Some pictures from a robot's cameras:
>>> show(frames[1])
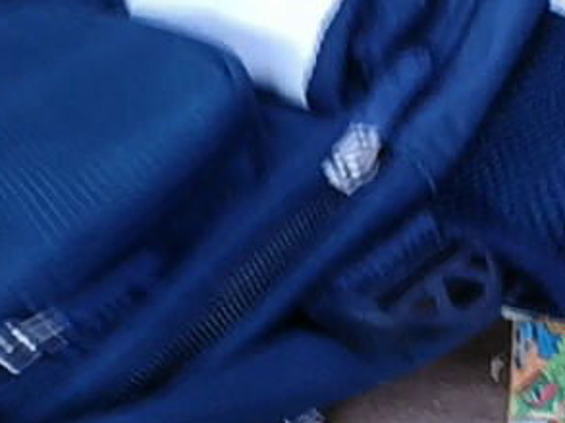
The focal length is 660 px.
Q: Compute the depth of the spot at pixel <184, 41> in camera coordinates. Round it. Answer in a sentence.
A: It's roughly 18 cm from the lens.
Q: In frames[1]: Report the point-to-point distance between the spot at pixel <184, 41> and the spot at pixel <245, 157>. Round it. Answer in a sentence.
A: I'd say 5 cm.
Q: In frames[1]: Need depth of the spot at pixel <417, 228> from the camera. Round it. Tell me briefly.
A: Depth: 15 cm.
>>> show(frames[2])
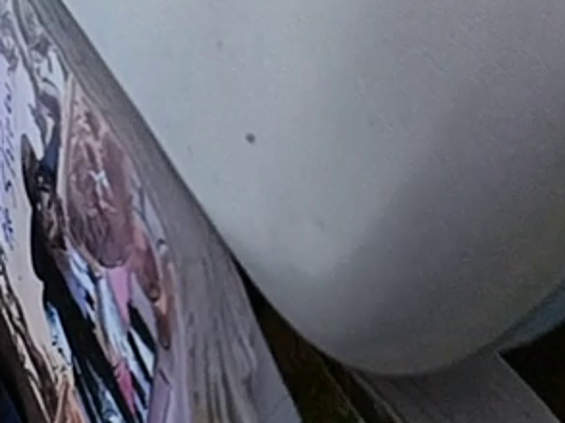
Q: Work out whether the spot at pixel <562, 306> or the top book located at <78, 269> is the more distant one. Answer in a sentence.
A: The top book located at <78, 269> is farther.
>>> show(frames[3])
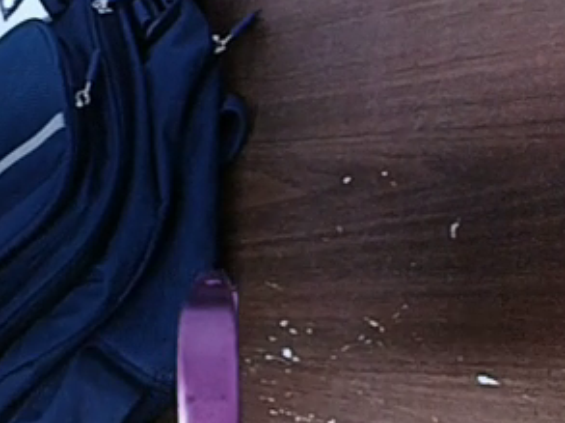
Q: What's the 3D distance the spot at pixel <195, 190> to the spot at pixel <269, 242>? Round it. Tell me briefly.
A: Close to 5 cm.
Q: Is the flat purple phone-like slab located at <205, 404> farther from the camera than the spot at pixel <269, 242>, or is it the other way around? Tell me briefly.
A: The spot at pixel <269, 242>, by depth.
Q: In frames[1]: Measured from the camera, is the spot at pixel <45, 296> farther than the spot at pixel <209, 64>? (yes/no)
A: no
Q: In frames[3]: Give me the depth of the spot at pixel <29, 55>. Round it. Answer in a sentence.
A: It's 36 cm away.
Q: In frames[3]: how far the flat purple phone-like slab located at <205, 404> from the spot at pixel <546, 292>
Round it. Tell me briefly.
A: About 21 cm.
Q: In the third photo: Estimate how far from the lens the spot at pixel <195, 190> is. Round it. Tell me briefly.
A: About 35 cm.
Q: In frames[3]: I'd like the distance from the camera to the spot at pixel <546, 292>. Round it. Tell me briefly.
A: Approximately 25 cm.
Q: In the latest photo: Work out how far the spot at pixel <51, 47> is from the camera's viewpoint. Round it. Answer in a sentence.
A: I'd say 35 cm.
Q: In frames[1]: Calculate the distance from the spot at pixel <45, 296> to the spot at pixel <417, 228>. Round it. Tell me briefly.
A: approx 8 cm
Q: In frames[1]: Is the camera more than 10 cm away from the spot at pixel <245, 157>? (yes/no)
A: yes
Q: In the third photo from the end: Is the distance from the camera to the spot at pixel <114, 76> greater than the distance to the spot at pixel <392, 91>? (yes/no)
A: yes
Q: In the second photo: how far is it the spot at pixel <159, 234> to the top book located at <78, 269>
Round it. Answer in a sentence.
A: It comes to 5 cm.
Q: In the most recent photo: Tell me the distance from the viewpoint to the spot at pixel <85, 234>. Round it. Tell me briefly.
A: About 32 cm.
